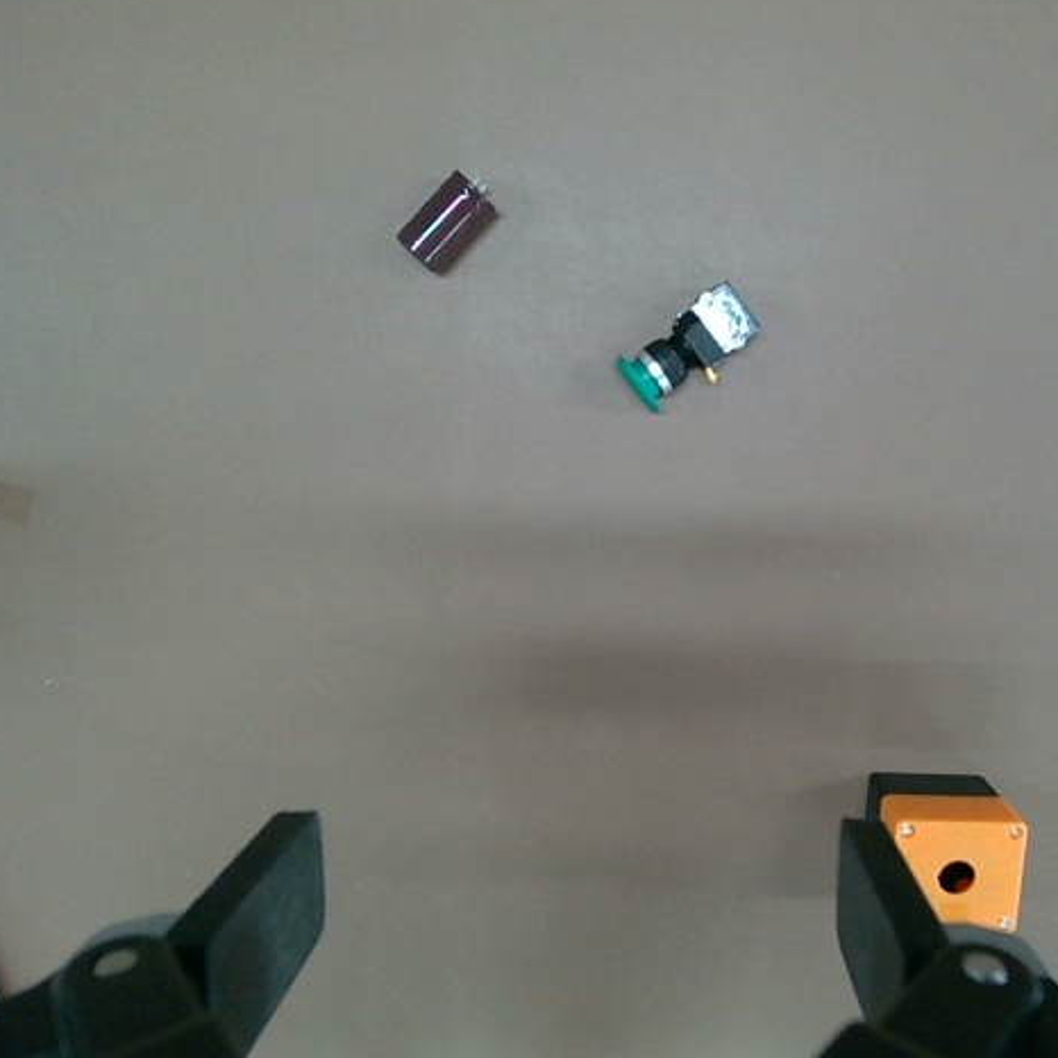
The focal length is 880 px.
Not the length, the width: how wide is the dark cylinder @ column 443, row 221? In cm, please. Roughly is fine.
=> 3
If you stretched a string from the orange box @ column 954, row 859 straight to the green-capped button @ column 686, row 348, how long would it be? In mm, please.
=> 334
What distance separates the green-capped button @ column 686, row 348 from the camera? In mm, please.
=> 496
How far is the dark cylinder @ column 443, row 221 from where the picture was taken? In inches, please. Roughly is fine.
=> 19
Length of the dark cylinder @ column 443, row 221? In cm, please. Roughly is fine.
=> 6
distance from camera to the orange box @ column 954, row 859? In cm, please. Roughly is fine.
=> 51
